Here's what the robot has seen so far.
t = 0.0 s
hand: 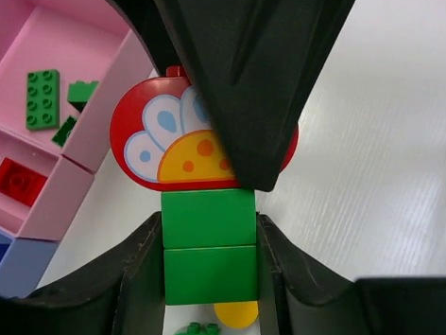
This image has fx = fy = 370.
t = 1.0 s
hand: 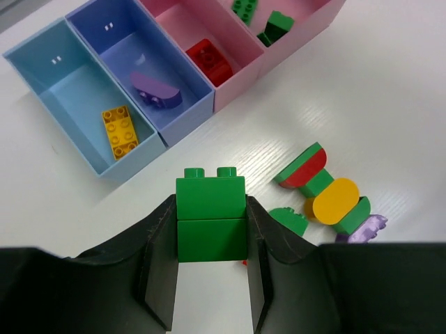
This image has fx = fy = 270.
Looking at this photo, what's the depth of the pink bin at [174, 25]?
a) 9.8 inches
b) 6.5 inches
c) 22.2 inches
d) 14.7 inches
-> d) 14.7 inches
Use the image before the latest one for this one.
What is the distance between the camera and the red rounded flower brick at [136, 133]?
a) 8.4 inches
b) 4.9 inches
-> b) 4.9 inches
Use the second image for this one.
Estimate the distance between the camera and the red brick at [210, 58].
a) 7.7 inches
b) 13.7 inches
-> b) 13.7 inches
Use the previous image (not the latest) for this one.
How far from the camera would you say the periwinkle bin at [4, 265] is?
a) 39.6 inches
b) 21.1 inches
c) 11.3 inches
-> c) 11.3 inches
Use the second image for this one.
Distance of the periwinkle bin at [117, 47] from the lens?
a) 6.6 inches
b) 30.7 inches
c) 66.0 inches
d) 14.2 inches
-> d) 14.2 inches
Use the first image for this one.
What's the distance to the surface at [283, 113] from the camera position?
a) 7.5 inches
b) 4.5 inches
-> b) 4.5 inches
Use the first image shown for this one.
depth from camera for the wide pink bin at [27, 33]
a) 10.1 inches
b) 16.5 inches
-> b) 16.5 inches
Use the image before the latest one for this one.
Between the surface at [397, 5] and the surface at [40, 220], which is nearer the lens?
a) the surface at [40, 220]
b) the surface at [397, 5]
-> a) the surface at [40, 220]
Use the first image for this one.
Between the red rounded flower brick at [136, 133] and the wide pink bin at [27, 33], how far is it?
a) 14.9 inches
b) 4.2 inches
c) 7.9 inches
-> a) 14.9 inches
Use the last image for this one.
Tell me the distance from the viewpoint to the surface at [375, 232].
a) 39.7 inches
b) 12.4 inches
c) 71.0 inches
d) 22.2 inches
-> b) 12.4 inches
